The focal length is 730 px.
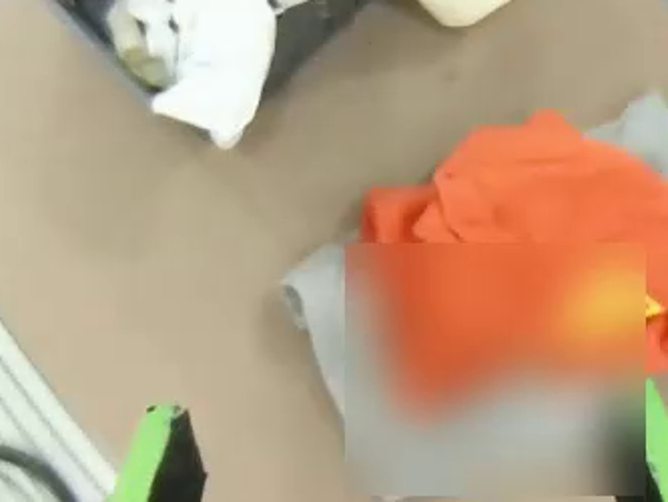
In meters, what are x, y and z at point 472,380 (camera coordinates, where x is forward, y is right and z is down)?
(0.110, 0.021, 0.020)

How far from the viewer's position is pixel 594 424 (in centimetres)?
10.8

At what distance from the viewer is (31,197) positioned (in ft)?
1.929

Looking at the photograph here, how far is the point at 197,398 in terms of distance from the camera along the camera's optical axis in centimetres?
55.4

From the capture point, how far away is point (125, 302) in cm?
56.9

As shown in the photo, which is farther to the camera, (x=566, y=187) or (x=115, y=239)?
(x=115, y=239)

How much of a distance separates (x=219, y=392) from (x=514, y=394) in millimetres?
466

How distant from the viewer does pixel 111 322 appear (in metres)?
0.568

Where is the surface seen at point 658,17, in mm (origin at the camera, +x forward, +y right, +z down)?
(550, 271, -198)

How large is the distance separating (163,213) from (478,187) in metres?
0.252

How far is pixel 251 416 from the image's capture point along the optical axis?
548 mm

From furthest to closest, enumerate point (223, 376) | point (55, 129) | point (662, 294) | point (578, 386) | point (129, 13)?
1. point (55, 129)
2. point (223, 376)
3. point (129, 13)
4. point (662, 294)
5. point (578, 386)

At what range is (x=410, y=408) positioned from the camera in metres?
0.110

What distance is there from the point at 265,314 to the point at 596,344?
1.505 feet

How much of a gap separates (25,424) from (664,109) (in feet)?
2.232

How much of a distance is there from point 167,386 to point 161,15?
0.278 metres

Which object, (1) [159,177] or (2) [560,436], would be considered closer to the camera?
(2) [560,436]

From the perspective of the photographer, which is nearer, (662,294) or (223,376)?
(662,294)

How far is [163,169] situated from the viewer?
0.578 meters

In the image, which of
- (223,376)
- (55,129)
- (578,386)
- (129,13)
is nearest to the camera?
(578,386)

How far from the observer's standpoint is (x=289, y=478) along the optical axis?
1.771ft

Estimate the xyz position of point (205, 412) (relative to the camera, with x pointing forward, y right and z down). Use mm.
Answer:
(552, -101, 124)

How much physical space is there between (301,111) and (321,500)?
0.302m
